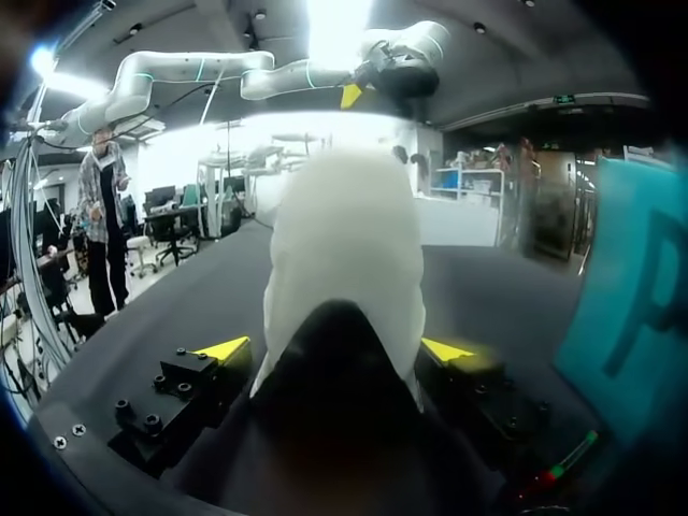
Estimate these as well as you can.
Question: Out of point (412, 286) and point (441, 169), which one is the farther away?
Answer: Point (441, 169)

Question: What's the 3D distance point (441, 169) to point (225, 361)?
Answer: 5175 mm

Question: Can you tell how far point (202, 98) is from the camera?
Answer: 2821 mm

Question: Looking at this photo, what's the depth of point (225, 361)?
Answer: 75 mm

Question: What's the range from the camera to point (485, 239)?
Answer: 471 mm

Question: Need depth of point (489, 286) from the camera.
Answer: 252 mm

